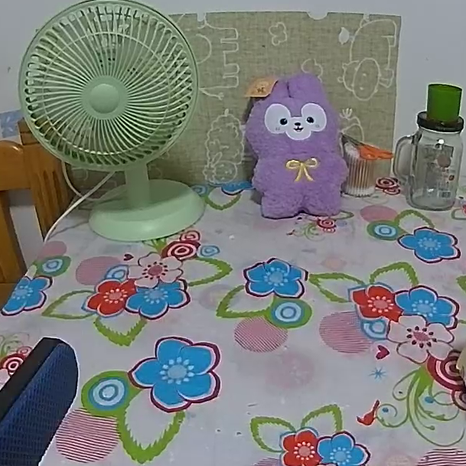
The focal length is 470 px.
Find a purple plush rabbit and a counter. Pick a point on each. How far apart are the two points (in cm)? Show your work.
Purple plush rabbit: at (294, 148), depth ≈ 67.2 cm
Counter: at (235, 386), depth ≈ 40.0 cm
Difference across the image ≈ 25.2 cm
Depth difference = 67.2 − 40.0 = 27.2 cm
Straight-line distance = √(difference across the image² + depth difference²) = √(25.2² + 27.2²) = 37.1 cm
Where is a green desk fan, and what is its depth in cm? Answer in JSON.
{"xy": [112, 118], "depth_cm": 51.4}
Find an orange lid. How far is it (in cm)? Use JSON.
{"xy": [375, 153], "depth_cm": 71.0}
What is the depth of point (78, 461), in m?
0.316
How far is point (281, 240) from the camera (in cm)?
63.0
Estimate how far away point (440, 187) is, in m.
0.688
